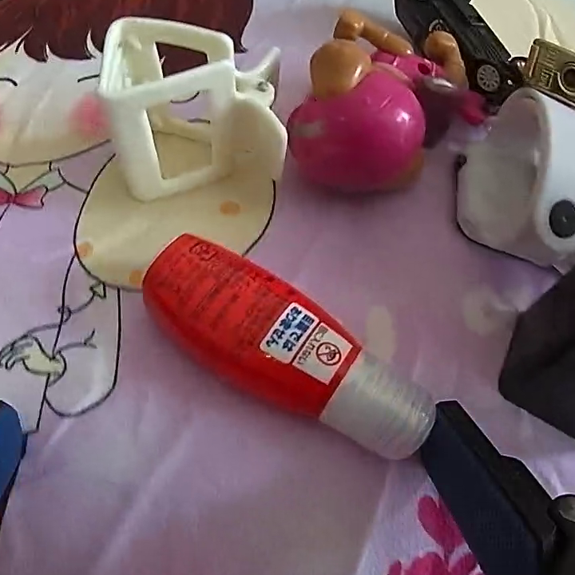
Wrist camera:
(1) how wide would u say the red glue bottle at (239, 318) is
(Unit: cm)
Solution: About 2.5 centimetres.
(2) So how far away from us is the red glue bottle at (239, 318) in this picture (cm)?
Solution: Maybe 10.9 centimetres.
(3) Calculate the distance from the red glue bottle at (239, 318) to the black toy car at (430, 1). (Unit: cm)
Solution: Somewhere around 14.3 centimetres.
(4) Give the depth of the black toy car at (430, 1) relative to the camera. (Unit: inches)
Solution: The camera is 6.1 inches from the black toy car at (430, 1).
